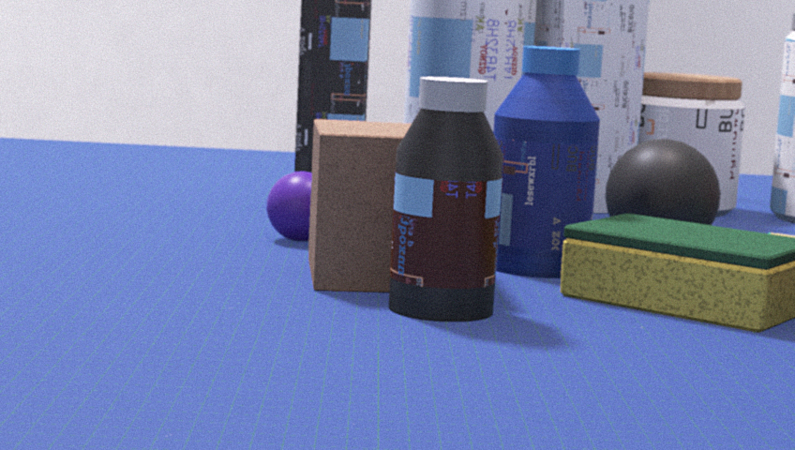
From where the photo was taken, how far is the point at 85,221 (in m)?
0.818

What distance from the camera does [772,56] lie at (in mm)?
4015

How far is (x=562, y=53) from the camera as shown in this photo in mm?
712

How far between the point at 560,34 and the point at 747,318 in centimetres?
36.6

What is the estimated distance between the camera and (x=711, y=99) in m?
0.953

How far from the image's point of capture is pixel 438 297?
0.603 meters

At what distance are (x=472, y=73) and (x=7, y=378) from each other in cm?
50.6

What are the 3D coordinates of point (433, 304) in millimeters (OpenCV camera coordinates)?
(16, 35, 604)

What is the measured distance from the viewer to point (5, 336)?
542mm

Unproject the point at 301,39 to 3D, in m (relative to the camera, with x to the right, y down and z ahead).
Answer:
(-0.061, -0.118, 0.881)

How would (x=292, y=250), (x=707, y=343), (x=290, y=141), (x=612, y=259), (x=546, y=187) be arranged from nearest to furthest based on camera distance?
(x=707, y=343) < (x=612, y=259) < (x=546, y=187) < (x=292, y=250) < (x=290, y=141)

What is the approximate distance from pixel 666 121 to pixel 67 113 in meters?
2.700

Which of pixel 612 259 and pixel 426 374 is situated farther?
pixel 612 259

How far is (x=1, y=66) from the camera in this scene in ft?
10.886

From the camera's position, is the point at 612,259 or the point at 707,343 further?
the point at 612,259

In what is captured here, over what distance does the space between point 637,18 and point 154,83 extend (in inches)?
109.38

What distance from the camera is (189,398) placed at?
47.0 centimetres
